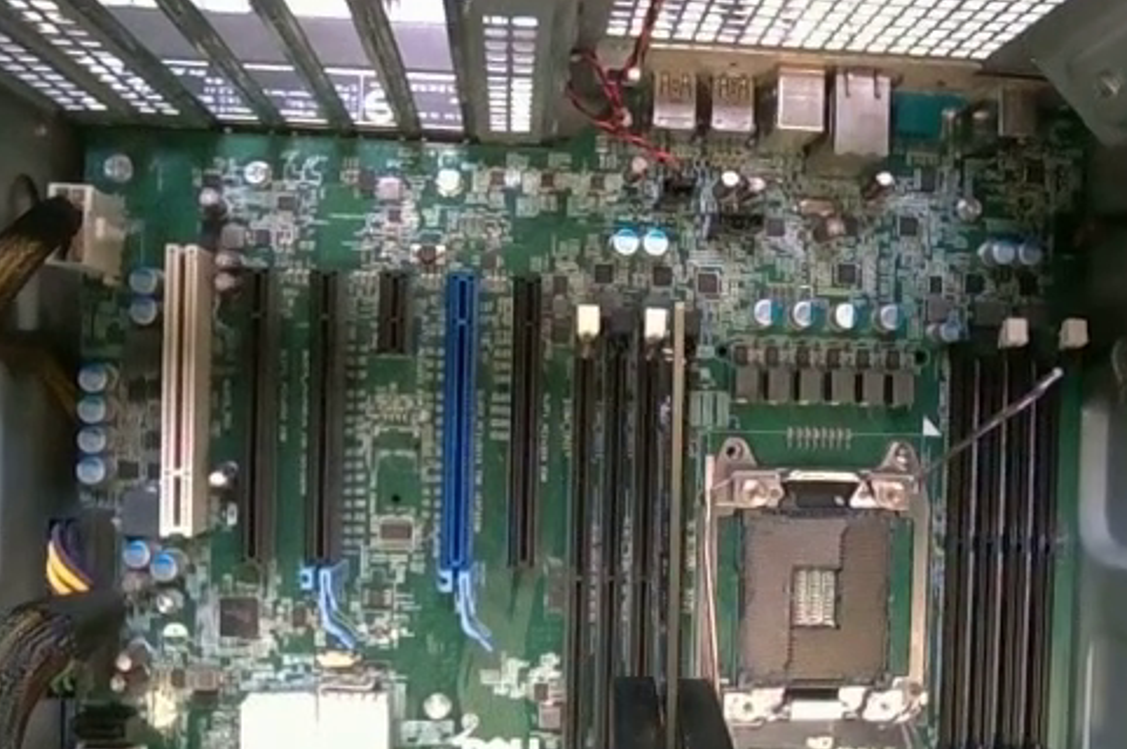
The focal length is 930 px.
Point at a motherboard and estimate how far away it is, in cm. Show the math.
Location: (467, 436)
Edge pixels: (108, 514), (1070, 467)
Apparent size = sqrt((1070 - 108)^2 + (514 - 467)^2) = 963 px
Physical size: about 30.9 cm
Distance from the camera = focal length * physical size / apparent size = 930 * 30.9 / 963 = 29.8 cm
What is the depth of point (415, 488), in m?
0.29
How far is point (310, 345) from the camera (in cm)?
27.9
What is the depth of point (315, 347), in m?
0.28
